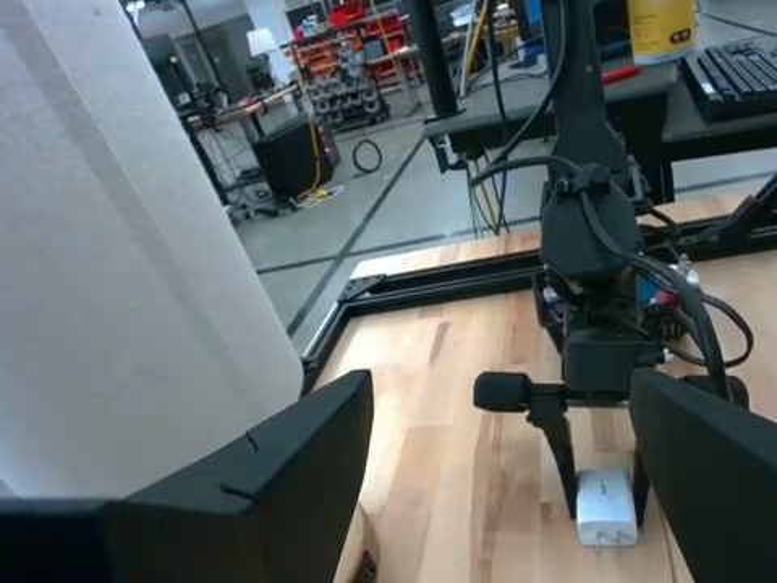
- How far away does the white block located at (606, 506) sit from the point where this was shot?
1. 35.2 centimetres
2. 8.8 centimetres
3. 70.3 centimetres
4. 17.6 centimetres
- 1. 35.2 centimetres
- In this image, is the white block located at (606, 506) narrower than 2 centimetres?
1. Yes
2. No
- 2. No
